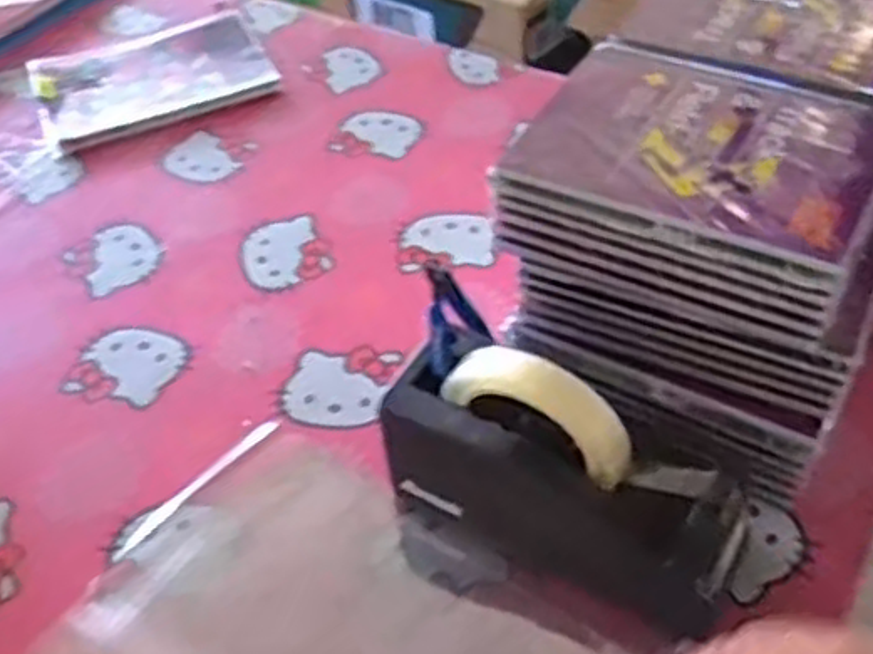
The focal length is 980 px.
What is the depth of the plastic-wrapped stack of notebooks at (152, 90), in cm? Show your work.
Edge pixels: (37, 112), (263, 46)
Real size ≈ 23.5 cm
Size in the image = sqrt((263 - 37)^2 + (112 - 46)^2) = 235 px
Depth = focal length * real size / size in the image = 980 * 23.5 / 235 = 98.0 cm
